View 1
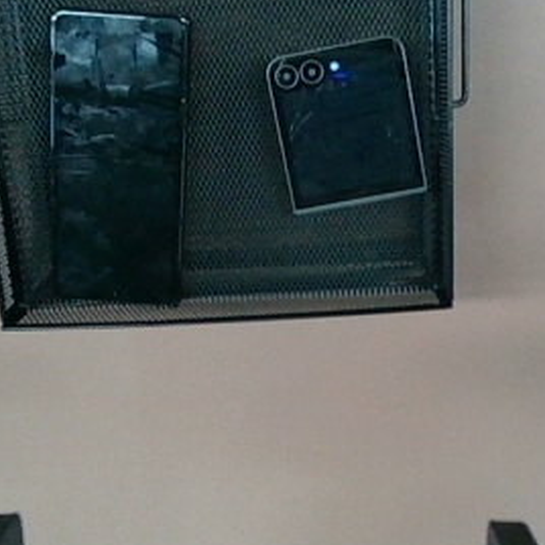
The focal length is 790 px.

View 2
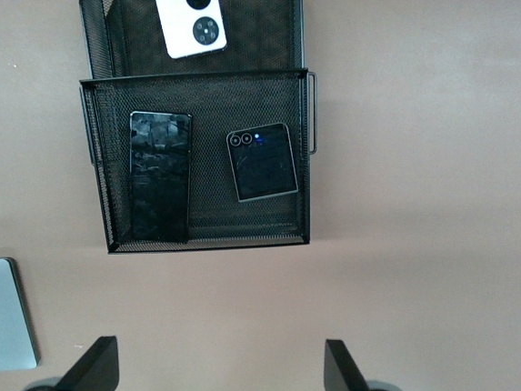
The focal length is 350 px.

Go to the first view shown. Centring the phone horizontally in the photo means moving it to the right.
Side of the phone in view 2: left.
